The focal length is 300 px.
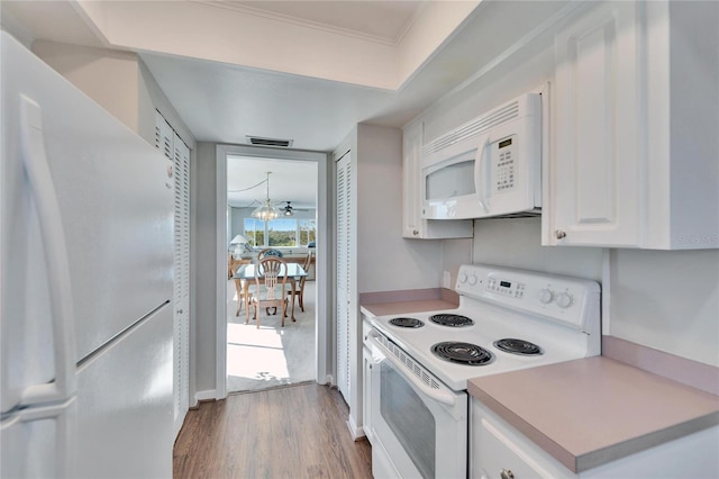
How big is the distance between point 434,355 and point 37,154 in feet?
4.09

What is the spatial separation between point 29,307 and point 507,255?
177cm

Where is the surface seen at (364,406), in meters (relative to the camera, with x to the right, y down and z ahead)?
(0.03, 1.09, 1.97)

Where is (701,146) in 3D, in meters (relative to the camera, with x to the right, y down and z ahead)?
(0.95, -0.26, 0.83)

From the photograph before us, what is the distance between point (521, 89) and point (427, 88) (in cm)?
51

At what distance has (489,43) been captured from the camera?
1.23 m

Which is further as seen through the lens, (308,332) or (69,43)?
(308,332)

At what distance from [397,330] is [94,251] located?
1.25 m

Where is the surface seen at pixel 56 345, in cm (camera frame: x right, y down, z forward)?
(-50, 18, 49)

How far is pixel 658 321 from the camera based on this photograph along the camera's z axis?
102 centimetres

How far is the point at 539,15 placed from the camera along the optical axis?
1059 mm

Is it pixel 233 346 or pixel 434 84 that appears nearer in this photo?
pixel 434 84

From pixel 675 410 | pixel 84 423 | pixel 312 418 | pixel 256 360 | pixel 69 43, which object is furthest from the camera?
pixel 256 360

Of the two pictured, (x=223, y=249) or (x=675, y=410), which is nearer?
(x=675, y=410)

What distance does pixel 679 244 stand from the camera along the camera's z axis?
803mm

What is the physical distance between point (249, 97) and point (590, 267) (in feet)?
6.15

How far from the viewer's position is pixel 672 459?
79 centimetres

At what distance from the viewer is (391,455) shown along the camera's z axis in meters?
1.47

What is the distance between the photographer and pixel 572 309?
1187mm

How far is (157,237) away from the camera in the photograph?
102 centimetres

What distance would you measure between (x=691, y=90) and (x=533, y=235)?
78cm

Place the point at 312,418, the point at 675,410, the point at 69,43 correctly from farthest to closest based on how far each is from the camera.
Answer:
the point at 312,418 → the point at 69,43 → the point at 675,410

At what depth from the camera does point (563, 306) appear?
1.22 metres
